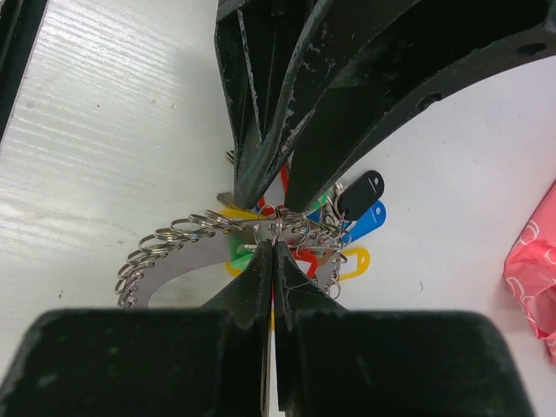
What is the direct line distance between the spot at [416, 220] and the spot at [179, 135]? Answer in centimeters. Around 19.8 cm.
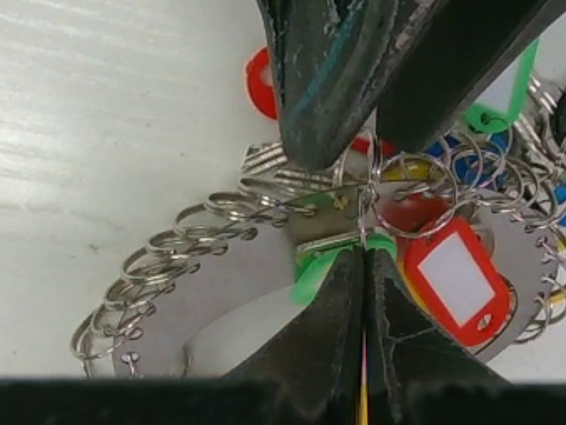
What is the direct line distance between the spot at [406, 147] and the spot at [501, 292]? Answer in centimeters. Around 6.8 cm.
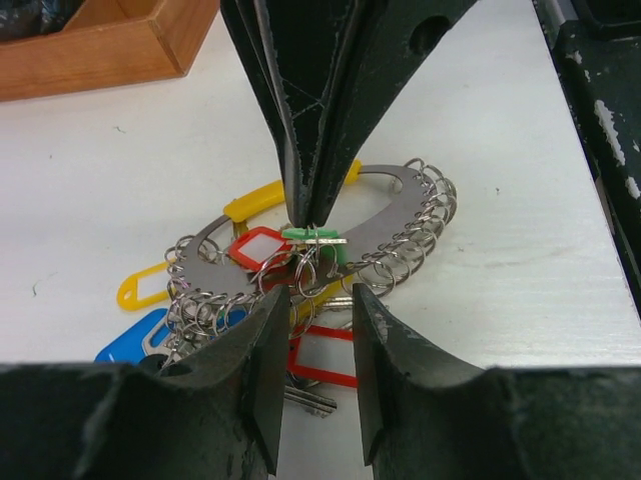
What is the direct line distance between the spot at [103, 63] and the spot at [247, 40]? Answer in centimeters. Around 26.6 cm.
